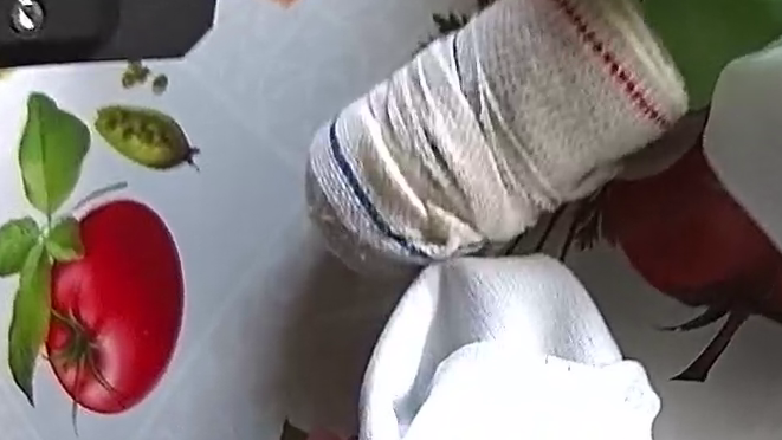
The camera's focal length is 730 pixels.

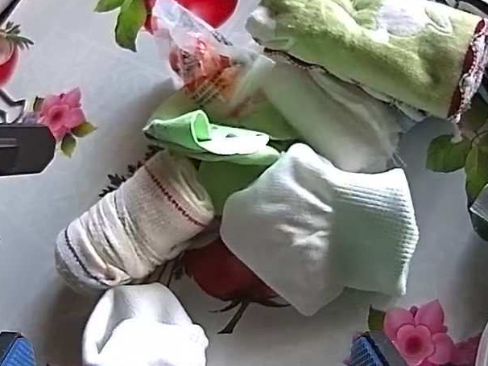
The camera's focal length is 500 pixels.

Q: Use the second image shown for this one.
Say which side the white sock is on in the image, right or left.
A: left
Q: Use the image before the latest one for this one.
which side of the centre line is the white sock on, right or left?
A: right
